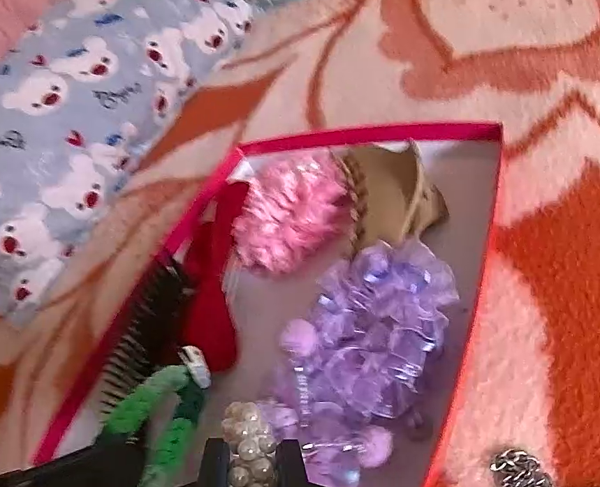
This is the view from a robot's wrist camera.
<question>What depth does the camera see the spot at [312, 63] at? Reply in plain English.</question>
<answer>The camera is separated from the spot at [312, 63] by 0.447 metres.</answer>
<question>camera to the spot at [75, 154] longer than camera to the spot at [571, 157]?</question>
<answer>Yes.</answer>
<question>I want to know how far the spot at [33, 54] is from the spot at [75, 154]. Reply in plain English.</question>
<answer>The actual distance between the spot at [33, 54] and the spot at [75, 154] is close to 0.162 metres.</answer>
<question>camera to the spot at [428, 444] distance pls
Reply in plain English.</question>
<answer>The distance from the camera to the spot at [428, 444] is 0.142 metres.</answer>
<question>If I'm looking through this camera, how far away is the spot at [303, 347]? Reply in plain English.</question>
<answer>Along the camera's viewing axis, the spot at [303, 347] is 0.170 metres out.</answer>
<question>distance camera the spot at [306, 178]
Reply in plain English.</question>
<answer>From where the picture was taken, the spot at [306, 178] is about 0.264 metres away.</answer>
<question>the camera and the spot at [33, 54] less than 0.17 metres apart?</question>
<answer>No.</answer>
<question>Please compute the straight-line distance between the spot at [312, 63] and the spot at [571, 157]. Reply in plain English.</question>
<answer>A straight line from the spot at [312, 63] to the spot at [571, 157] would be 0.295 metres long.</answer>
